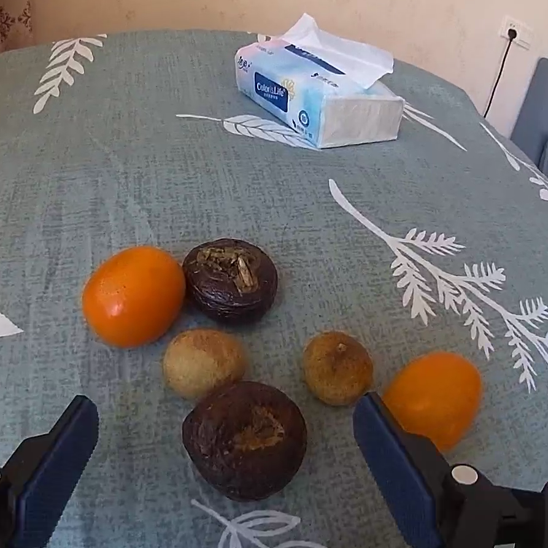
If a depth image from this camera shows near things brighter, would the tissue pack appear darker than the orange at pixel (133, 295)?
Yes
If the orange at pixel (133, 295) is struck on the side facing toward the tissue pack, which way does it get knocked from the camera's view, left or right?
Left
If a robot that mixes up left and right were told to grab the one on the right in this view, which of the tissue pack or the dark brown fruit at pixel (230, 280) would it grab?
The dark brown fruit
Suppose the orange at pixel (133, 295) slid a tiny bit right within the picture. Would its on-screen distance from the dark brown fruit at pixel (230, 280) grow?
No
